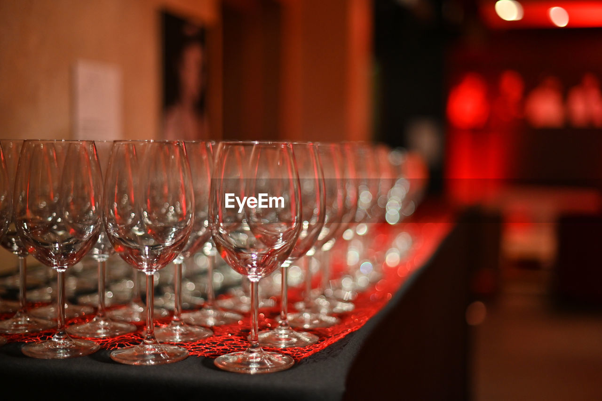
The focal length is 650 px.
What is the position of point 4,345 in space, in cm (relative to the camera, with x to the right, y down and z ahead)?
(-38, 19, 82)

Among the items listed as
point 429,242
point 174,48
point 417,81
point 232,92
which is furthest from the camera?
point 417,81

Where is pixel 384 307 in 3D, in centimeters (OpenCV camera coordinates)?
(13, 17, 102)

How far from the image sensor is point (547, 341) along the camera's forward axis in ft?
15.0

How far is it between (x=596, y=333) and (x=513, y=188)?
102 inches

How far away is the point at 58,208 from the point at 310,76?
4913 millimetres

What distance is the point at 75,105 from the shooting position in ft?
7.13

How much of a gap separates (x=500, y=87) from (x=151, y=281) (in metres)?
7.10

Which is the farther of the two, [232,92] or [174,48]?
[232,92]

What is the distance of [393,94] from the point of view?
23.2ft

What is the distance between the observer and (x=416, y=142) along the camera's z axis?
6918 millimetres

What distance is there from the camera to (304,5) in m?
5.57

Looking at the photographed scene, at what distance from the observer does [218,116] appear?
14.2ft

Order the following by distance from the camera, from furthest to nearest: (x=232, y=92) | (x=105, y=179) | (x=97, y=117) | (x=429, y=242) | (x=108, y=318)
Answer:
1. (x=232, y=92)
2. (x=97, y=117)
3. (x=429, y=242)
4. (x=108, y=318)
5. (x=105, y=179)

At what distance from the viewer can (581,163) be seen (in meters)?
6.88

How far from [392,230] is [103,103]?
1.15 meters

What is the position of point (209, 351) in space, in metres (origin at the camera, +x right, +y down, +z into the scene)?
(-0.11, 0.19, 0.80)

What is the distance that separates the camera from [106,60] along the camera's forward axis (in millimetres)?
2410

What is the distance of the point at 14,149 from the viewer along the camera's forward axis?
909 mm

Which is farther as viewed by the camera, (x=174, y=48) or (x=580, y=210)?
(x=580, y=210)

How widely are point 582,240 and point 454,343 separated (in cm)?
387

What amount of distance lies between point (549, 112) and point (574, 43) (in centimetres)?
79

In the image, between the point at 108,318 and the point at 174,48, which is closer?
the point at 108,318
